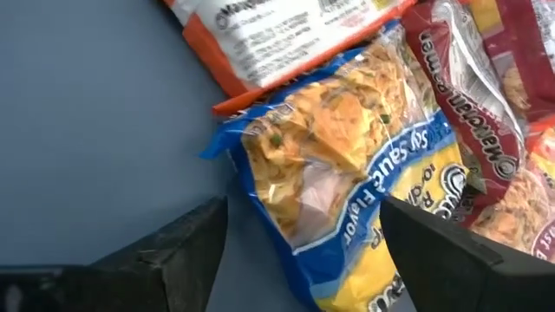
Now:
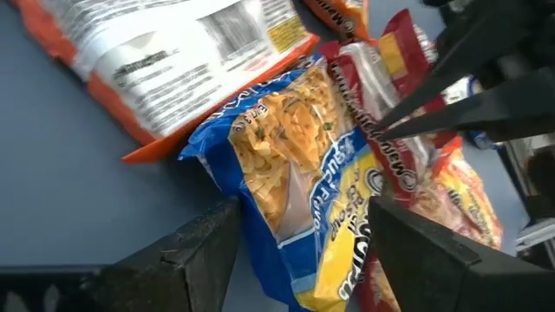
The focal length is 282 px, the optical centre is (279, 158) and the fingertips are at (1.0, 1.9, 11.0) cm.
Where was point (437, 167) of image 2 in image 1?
[529, 146]
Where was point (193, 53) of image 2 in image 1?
out of view
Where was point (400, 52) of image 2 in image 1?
[496, 4]
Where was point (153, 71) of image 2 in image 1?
[255, 14]
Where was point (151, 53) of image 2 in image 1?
out of view
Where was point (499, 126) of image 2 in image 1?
out of view
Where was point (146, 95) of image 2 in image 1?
[247, 40]
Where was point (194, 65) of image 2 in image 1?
[294, 13]
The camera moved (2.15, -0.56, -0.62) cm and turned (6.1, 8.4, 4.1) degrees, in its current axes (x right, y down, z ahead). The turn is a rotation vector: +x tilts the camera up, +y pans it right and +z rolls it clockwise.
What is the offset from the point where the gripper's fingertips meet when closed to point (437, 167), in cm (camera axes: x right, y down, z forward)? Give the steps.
In image 1: (529, 146)
Lens distortion: small
With the camera's turn undone = (529, 146) rotated by (-6.1, -8.4, -4.1) degrees = (463, 161)
Parallax in x = 463 - 437 = 26 px
Pixels from centre = 463 - 279 = 184 px
Depth = (focal length * move right - pixels from centre * move ahead) / parallax = (282 * 2.15 - 184 * (-0.62)) / 26 = (606.3 - (-114.08)) / 26 = 720.38 / 26 = 27.7 cm
Right of the camera = (x - centre x) * depth / focal length = (437 - 279) * 27.7 / 282 = 15.5 cm
Down from the camera = (y - centre y) * depth / focal length = (167 - 158) * 27.7 / 282 = 0.9 cm
Offset = (right, down, depth) - fingertips = (15.5, 0.9, 27.7) - (1.0, 1.9, 11.0) = (14.5, -1.0, 16.7) cm
Between the fingers? no
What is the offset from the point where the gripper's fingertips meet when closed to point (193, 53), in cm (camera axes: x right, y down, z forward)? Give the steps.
In image 1: out of view, so can't triangulate
Depth: about 12.0 cm
Right of the camera = (x - centre x) * depth / focal length = (193 - 279) * 12.0 / 282 = -3.7 cm
Down from the camera = (y - centre y) * depth / focal length = (53 - 158) * 12.0 / 282 = -4.5 cm
Offset = (right, down, depth) - fingertips = (-3.7, -4.5, 12.0) - (1.0, 1.9, 11.0) = (-4.7, -6.4, 1.0) cm
Between the fingers? no
